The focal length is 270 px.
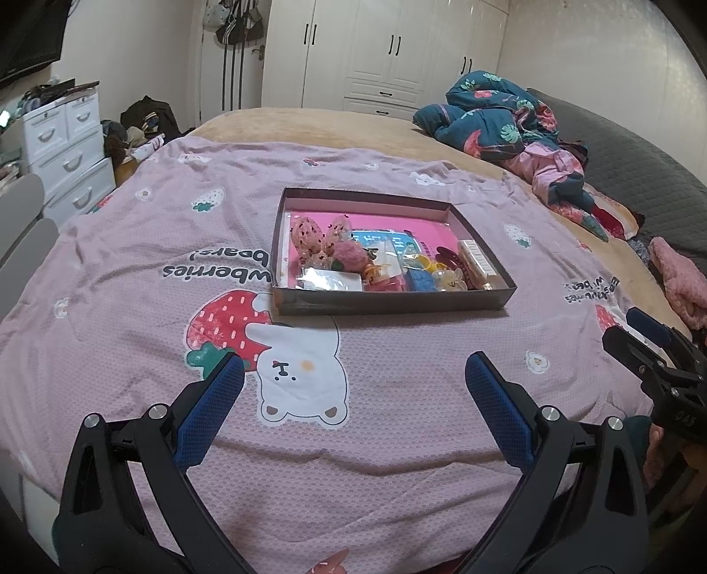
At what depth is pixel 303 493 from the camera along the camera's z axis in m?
0.146

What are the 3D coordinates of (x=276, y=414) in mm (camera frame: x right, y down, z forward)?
(-59, 104, 189)

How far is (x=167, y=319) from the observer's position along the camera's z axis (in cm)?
22.9

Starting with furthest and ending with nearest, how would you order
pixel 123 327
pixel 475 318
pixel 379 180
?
pixel 379 180
pixel 475 318
pixel 123 327

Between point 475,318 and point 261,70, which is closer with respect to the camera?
point 475,318

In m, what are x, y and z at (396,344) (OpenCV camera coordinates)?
(0.043, 0.062, 0.262)

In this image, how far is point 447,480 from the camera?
0.164 metres

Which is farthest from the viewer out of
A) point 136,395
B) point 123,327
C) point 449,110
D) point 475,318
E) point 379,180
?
point 449,110

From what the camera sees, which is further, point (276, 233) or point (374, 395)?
point (276, 233)

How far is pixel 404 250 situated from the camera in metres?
0.386

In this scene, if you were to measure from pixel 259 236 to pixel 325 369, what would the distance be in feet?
0.679

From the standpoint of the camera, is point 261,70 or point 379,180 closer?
point 379,180

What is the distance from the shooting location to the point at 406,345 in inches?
10.33

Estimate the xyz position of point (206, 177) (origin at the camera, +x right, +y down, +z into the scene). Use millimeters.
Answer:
(-293, -208, 458)

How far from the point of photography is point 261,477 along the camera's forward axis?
149 millimetres

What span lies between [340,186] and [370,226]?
127 mm

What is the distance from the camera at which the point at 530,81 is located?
5.318 ft

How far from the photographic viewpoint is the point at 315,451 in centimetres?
17.1

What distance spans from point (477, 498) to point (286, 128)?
114.8cm

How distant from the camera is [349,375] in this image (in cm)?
22.9

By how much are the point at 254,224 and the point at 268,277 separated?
0.343 ft

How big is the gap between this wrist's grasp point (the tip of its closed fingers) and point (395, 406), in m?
0.114

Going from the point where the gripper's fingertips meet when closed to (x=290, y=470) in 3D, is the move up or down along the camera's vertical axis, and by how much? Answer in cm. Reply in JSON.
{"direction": "down", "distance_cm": 10.0}

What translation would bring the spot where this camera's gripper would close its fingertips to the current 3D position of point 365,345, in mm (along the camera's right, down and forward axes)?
(12, 27, 126)

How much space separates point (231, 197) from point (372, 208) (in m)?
0.238

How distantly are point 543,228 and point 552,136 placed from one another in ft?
3.255

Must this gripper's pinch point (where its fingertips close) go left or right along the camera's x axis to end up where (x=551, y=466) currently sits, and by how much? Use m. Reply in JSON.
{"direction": "right", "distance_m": 0.050}
